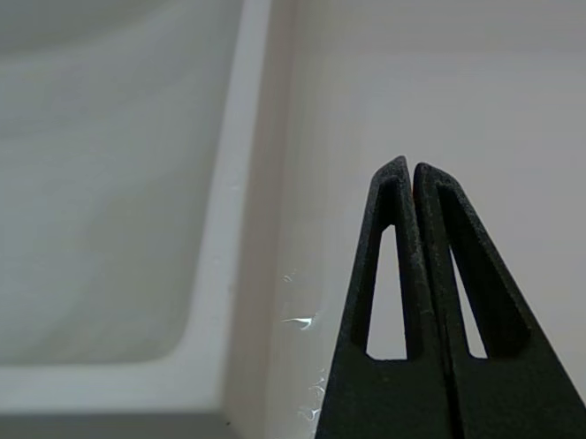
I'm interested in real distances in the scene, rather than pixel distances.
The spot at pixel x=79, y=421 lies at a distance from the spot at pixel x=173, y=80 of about 23.8 cm.
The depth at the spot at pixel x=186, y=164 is 33.4 cm.
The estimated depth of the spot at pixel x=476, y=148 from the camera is 30.6 cm.
